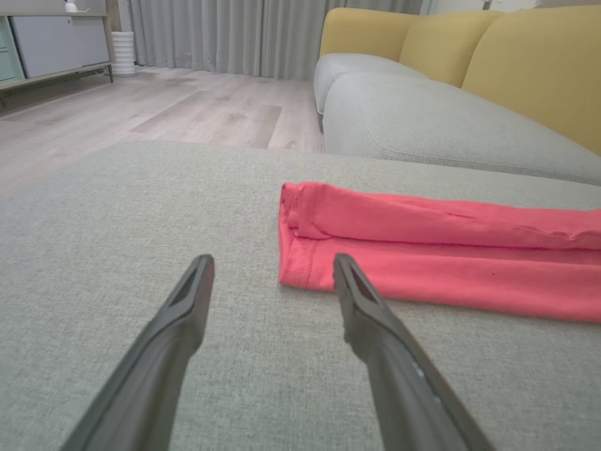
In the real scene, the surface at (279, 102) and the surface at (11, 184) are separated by 183.7 centimeters, point to point.
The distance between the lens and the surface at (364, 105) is 89.1 centimeters.
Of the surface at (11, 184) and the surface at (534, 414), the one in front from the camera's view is the surface at (534, 414).
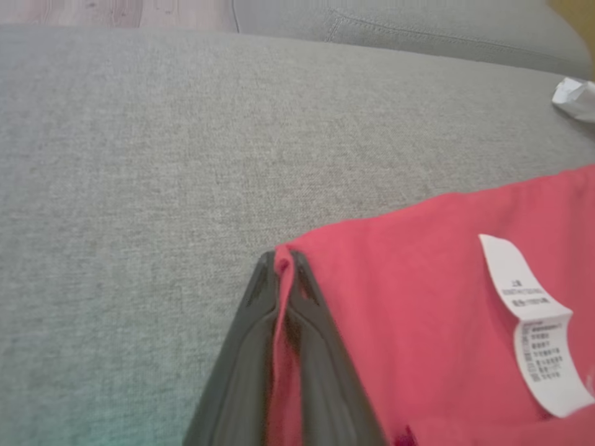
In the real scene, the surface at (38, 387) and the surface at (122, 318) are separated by 2.6 centimeters, point to point.
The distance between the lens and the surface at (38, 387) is 7.2 centimeters.
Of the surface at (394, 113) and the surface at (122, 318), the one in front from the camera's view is the surface at (122, 318).
